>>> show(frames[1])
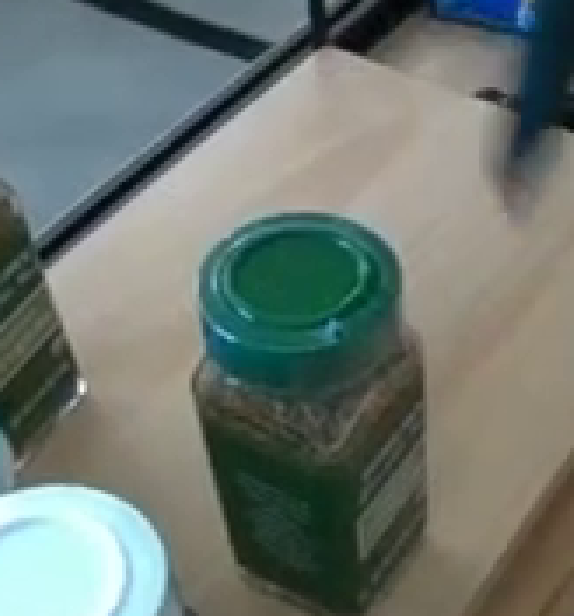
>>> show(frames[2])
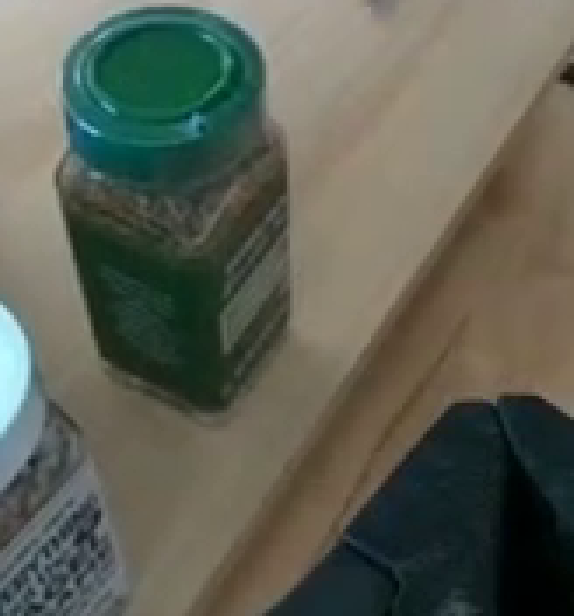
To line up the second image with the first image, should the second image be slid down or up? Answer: down
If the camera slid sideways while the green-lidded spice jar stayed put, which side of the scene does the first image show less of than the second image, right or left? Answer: right
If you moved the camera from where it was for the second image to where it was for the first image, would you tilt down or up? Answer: up
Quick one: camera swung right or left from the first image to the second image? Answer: right
